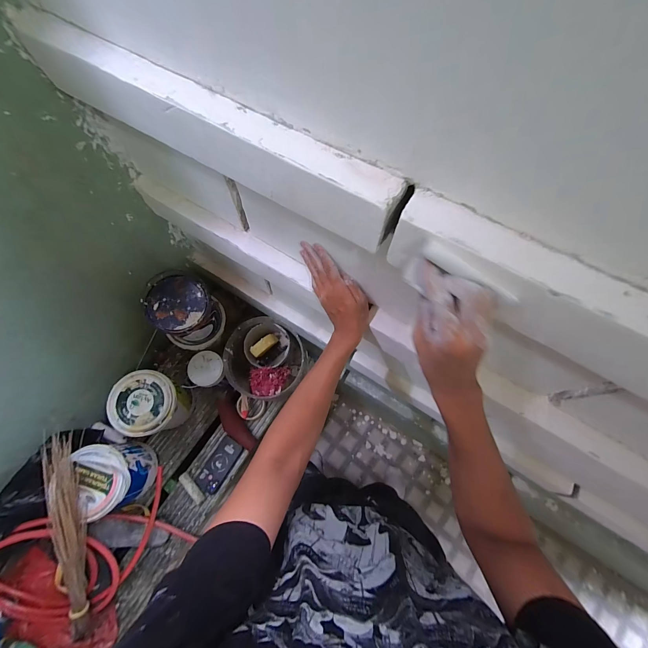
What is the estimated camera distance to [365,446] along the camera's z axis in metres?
1.481

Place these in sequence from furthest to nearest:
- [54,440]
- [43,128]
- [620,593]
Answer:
1. [620,593]
2. [54,440]
3. [43,128]

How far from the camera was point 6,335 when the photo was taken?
63.6cm

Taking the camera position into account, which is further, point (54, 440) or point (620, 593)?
point (620, 593)

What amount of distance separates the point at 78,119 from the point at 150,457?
88.3 cm

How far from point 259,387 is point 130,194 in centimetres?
60.5

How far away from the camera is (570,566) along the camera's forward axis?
51.87 inches

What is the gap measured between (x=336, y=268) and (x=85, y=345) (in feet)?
2.481

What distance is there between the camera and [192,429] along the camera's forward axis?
993 mm

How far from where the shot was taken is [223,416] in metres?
0.983

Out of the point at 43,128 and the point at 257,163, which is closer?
the point at 257,163

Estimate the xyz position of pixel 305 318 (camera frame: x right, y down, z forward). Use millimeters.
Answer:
(-53, -15, 847)

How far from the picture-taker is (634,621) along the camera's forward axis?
1.217 m

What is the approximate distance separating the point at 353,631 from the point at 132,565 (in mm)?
901

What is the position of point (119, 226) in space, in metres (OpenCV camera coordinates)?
(-0.478, -0.229, 0.682)

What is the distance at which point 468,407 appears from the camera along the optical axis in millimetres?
331

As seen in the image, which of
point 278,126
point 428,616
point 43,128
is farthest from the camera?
point 43,128

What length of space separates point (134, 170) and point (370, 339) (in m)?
0.628

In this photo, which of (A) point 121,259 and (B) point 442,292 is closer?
(B) point 442,292

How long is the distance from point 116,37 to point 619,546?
5.474 ft

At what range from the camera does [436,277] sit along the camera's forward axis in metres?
0.285

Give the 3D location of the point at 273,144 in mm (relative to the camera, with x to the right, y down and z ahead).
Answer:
(-55, -193, 313)

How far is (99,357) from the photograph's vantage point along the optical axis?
84.6 centimetres
